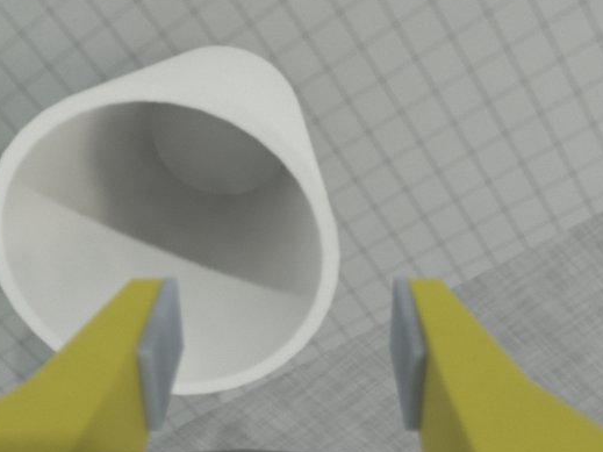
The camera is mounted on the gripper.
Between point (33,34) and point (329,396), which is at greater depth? point (329,396)
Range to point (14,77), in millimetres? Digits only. 190
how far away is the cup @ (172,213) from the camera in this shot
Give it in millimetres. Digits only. 185
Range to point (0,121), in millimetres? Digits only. 196
